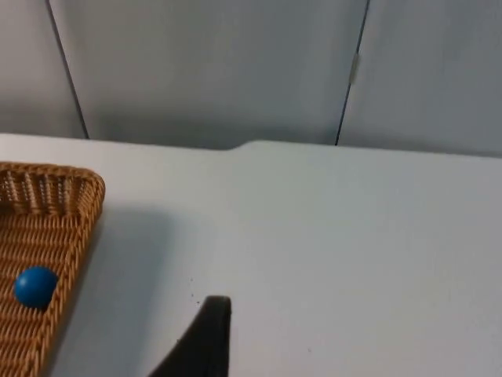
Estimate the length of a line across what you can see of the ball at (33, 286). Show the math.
Physical span ~ 4.2 cm
Edges: (28, 307), (40, 266)
Span in pixels = sqrt((40 - 28)**2 + (307 - 266)**2) = 43 px
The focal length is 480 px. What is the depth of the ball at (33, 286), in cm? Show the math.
Distance = focal length * physical span / span in pixels = 480 * 4.2 / 43 = 46.9 cm
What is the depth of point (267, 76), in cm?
67.3
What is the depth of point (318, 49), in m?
0.636
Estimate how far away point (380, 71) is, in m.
0.653
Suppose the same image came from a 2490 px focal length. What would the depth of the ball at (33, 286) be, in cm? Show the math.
Distance = focal length * physical span / span in pixels = 2490 * 4.2 / 43 = 243.2 cm
